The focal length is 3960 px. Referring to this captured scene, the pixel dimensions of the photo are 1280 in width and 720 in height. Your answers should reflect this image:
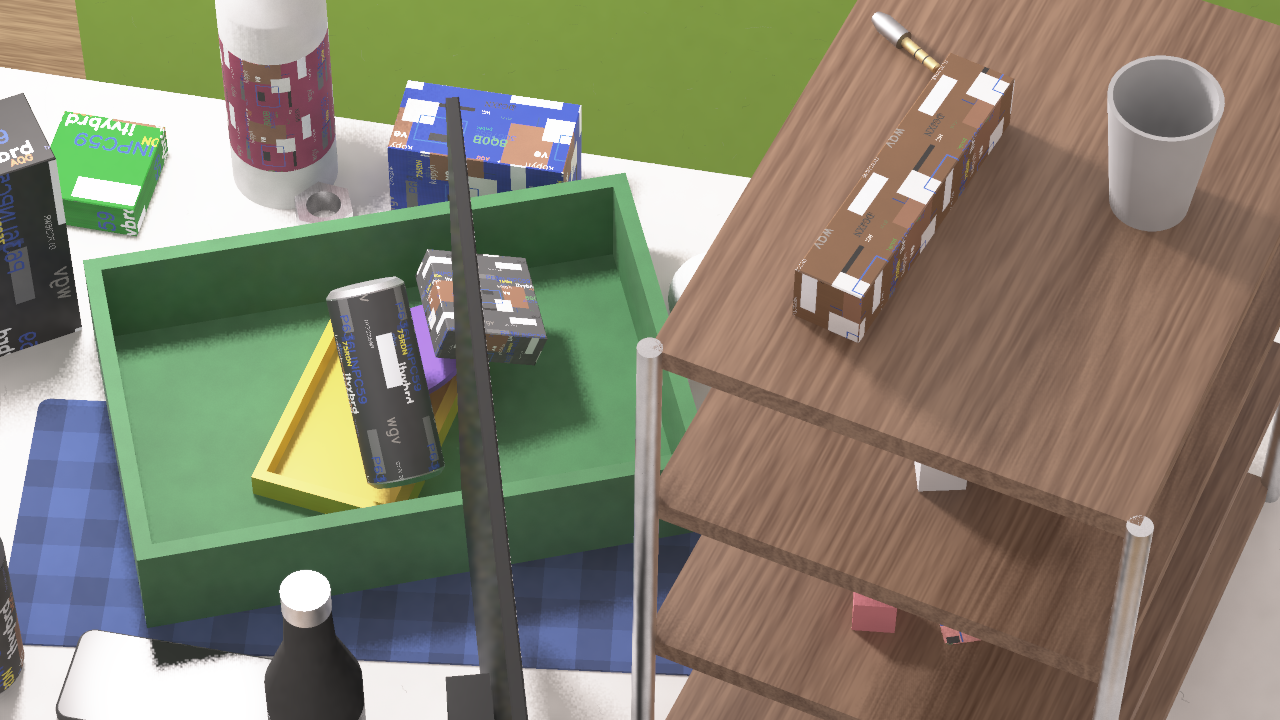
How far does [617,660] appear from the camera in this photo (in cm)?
259.3

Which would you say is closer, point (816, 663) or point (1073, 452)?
point (1073, 452)

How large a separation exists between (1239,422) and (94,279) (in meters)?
0.778

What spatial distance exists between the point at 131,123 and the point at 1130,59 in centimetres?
82.8

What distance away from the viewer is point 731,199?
2.850m

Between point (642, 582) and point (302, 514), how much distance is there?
0.376m

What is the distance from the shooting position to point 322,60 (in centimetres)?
275.1

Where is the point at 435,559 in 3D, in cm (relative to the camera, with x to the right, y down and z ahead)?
(-13.5, 13.2, 261.8)

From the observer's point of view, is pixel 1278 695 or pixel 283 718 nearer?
pixel 283 718

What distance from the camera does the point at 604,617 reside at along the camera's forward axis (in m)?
2.615

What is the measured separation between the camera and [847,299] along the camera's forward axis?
218.4 centimetres

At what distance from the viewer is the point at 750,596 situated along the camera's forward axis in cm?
244.0

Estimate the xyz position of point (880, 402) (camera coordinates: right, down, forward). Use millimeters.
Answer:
(132, 23, 2181)

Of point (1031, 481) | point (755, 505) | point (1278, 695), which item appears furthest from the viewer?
point (1278, 695)

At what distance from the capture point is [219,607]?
260.6cm

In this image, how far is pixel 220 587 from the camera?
258.9 centimetres

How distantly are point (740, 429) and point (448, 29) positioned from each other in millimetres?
832
